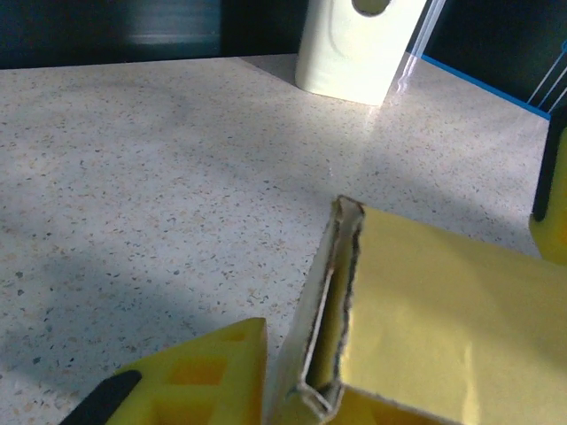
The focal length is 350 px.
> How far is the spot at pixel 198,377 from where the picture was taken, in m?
0.071
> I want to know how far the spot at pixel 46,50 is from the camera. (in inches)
14.8
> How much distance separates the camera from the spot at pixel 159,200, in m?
0.241
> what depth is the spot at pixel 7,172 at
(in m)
0.234
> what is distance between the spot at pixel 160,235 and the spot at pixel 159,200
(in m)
0.033
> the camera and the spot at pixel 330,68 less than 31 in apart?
yes
